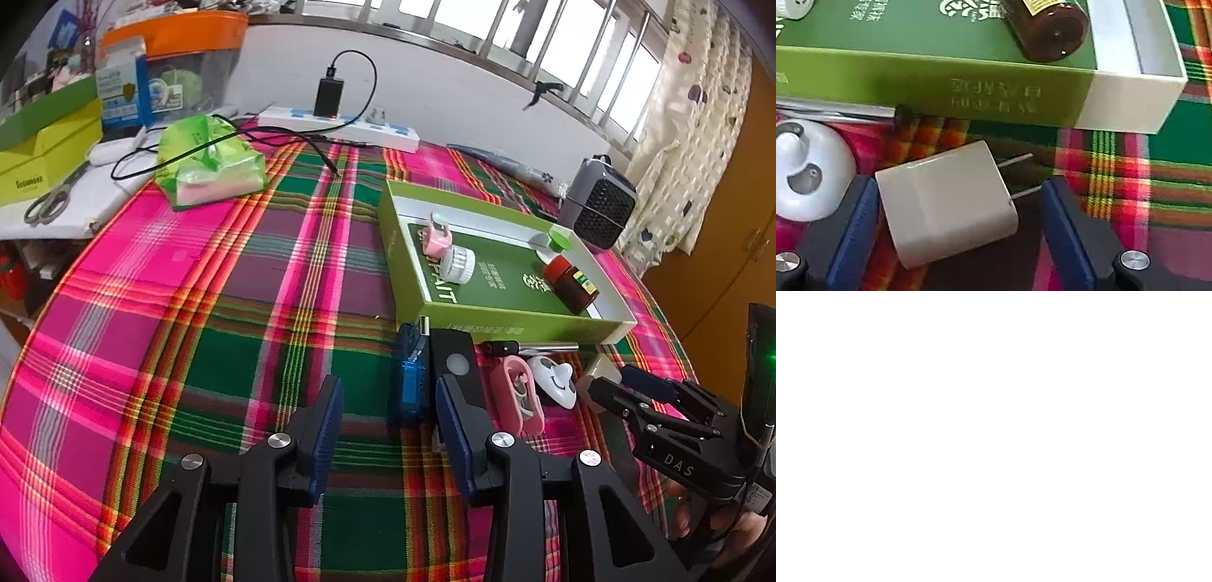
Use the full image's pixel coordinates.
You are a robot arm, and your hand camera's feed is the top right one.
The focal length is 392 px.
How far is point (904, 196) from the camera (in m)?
0.119
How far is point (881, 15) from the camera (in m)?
0.203
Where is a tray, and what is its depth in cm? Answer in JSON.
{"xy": [895, 77], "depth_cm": 14.3}
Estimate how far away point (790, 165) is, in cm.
12.5
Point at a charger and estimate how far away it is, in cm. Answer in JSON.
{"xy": [946, 210], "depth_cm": 11.6}
